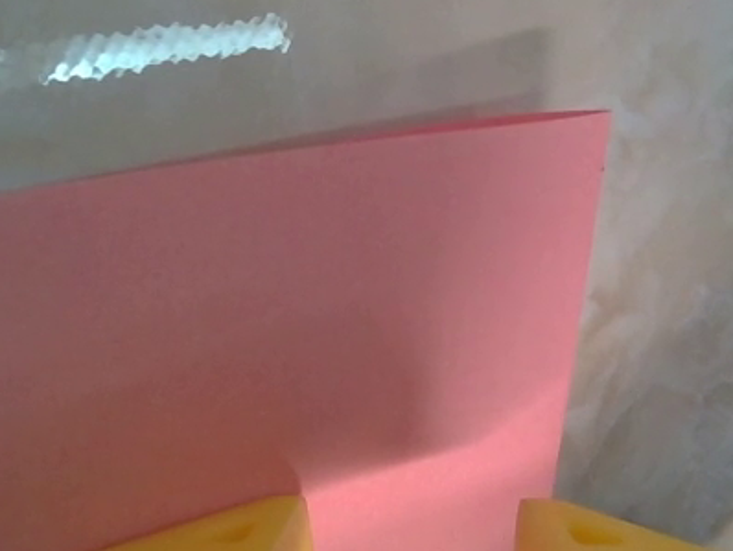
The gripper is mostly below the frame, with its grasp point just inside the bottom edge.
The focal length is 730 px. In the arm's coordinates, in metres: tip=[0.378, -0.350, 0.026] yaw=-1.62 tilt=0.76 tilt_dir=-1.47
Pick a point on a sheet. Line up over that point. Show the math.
Sheet: at (196, 332)
Spot straight below the gripper: (368, 499)
Gap right in the picture ≈ -0.023 m
Gap up in the picture ≈ 0.033 m
Picture right, in the arm's axes = (cos(yaw), sin(yaw)) = (cos(-1.62), sin(-1.62)) = (-0.049, -0.999)
Picture up, in the arm's axes = (-sin(yaw), cos(yaw)) = (0.999, -0.049)
Move = gap right × picture right + gap up × picture up = -0.023 × (-0.049, -0.999) + 0.033 × (0.999, -0.049) = (0.034, 0.021) m
New position = tip + move = (0.378, -0.350) + (0.034, 0.021) = (0.412, -0.329) m
Length of the move = √(0.034² + 0.021²) = 0.040 m
Lined up to begin with (within 0.02 m)? 0.040 ≥ 0.02, so no
